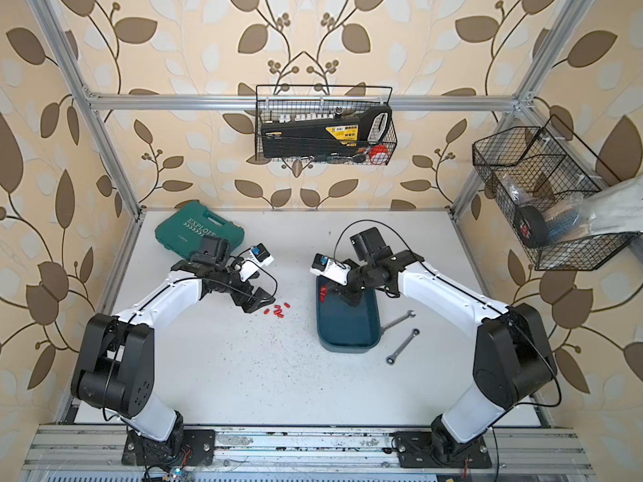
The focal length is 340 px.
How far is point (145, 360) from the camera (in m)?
0.461
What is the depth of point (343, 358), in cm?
89.2
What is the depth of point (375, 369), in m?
0.874
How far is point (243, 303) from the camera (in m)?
0.791
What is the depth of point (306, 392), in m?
0.839
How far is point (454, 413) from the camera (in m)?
0.621
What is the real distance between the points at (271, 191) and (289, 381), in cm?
64.2
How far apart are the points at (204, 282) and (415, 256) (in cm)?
41.2
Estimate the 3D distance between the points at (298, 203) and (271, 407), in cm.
70.2
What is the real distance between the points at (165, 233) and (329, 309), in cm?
57.7
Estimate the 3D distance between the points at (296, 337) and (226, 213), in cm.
53.6
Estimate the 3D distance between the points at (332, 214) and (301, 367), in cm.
57.3
